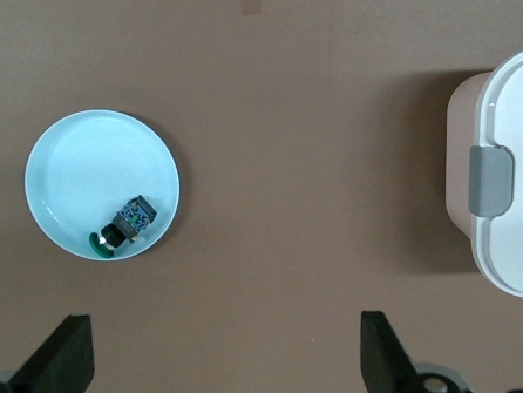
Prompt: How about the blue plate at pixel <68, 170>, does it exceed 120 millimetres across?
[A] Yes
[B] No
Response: A

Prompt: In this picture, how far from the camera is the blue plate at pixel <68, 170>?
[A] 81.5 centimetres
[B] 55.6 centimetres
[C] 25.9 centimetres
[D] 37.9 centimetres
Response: B

